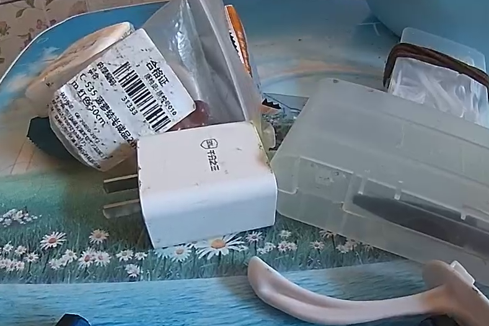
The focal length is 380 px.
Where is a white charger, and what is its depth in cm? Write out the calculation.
Position in the image: (206, 183)
Opposite edges: (138, 194), (270, 168)
Span in pixels = sqrt((270 - 138)**2 + (194 - 168)**2) = 135 px
Physical span ~ 4.3 cm
Distance from the camera = focal length * physical span / span in pixels = 380 * 4.3 / 135 = 12.1 cm
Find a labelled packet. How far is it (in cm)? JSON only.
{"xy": [127, 96], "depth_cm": 13.3}
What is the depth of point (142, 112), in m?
0.138
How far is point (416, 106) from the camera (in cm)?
14.1
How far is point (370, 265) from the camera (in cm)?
12.9
